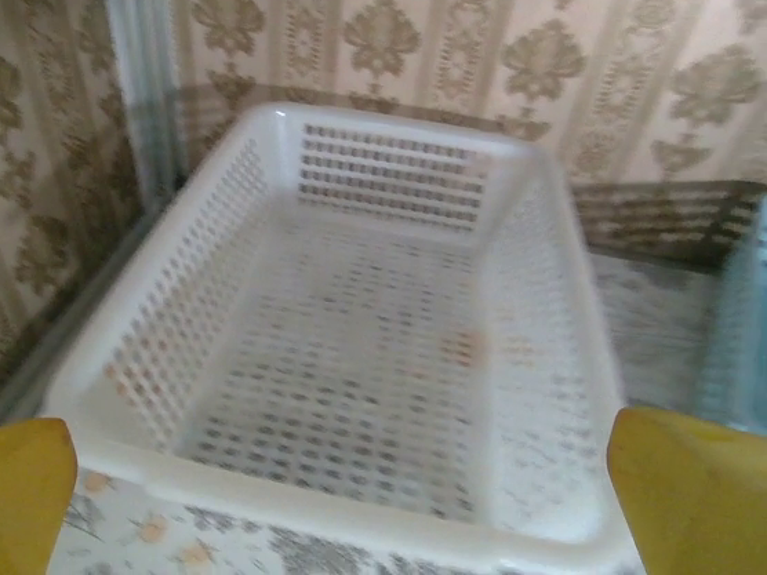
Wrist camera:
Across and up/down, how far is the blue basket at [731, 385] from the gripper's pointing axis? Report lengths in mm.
Right by 241 millimetres / down by 145 millimetres

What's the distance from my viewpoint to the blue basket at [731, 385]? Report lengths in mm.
Approx. 322 millimetres

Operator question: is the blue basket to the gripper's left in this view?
No

